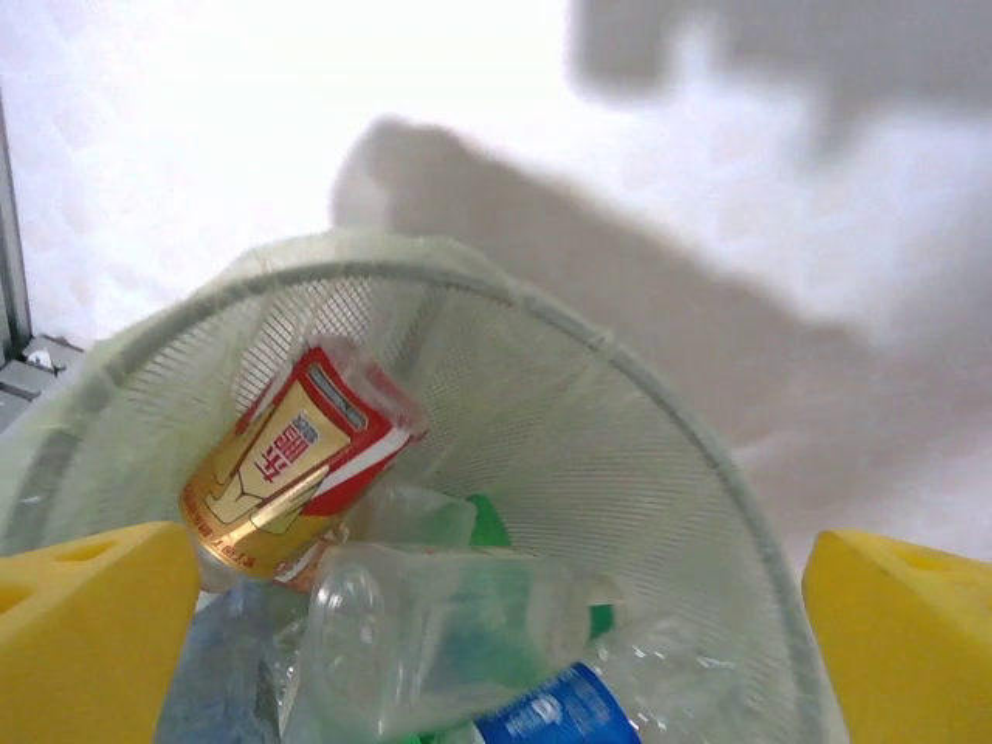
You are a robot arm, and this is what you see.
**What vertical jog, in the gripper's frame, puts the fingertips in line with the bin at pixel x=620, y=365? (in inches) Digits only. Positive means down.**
2.9

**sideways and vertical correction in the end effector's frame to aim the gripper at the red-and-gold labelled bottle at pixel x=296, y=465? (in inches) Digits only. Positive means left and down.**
[3.2, 3.1]

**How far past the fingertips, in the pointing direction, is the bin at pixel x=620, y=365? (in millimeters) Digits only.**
196

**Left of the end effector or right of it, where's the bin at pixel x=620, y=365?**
right

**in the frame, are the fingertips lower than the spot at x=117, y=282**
yes

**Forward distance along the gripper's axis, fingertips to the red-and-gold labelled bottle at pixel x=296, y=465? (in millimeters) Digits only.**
120

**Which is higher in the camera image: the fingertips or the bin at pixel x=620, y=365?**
the bin at pixel x=620, y=365

